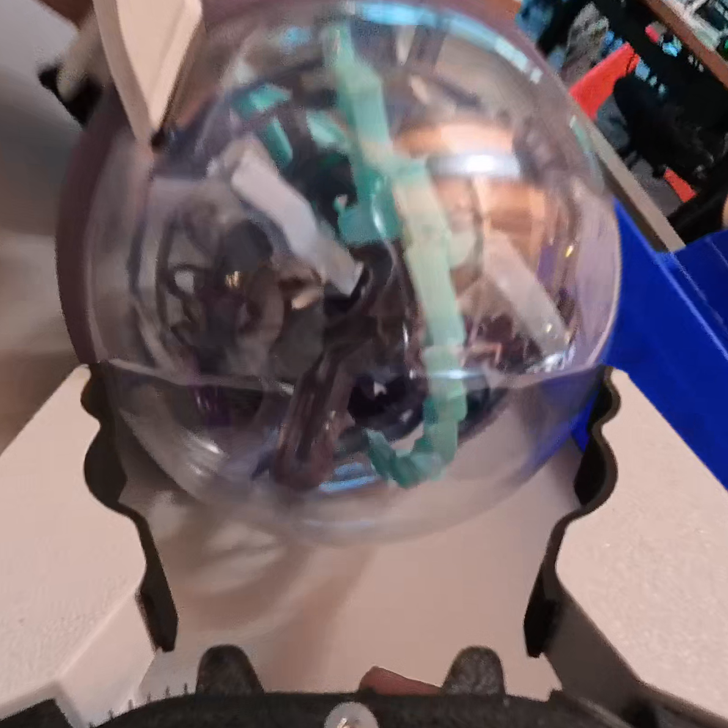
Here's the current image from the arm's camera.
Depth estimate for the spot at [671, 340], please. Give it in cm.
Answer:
26.4 cm.
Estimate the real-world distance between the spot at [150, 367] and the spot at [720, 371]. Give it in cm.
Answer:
26.0 cm.
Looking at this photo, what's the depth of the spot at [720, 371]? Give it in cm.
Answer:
24.6 cm.
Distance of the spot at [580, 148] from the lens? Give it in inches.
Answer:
4.7 in.
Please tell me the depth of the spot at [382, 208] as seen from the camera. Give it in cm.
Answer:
9.9 cm.
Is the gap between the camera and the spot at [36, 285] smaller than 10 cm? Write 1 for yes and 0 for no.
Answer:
0
